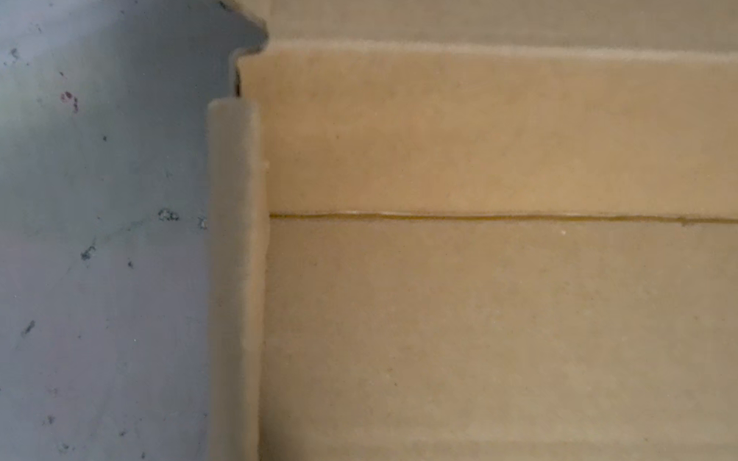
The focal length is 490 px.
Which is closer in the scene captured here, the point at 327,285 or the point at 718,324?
the point at 327,285

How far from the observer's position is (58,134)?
109 mm

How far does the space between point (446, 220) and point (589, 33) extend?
0.207 feet

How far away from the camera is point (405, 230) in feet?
0.45

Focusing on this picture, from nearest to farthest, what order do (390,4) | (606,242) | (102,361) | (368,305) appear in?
1. (390,4)
2. (102,361)
3. (368,305)
4. (606,242)

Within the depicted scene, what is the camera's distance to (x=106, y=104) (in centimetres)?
11.2

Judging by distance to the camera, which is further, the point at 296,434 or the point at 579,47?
the point at 296,434

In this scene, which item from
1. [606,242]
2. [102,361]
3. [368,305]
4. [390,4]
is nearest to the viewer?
[390,4]

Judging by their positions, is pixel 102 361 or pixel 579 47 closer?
pixel 579 47

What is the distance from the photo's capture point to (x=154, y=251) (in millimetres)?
115

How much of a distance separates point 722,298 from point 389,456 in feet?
0.34

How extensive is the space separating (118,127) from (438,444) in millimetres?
113

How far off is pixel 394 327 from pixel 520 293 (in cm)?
3.7

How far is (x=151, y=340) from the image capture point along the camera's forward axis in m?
0.11

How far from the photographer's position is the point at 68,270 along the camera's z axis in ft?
0.36

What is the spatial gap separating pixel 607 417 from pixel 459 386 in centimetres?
4.4

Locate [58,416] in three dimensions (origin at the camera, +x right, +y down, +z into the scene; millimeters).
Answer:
(-77, 44, 106)

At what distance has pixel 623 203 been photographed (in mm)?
150

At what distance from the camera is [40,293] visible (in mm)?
106

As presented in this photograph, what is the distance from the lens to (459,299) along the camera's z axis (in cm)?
14.2

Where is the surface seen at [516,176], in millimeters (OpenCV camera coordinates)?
(32, -11, 128)

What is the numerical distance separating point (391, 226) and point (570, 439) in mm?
74

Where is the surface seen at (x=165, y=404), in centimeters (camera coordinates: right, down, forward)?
(-5.1, 4.1, 11.4)
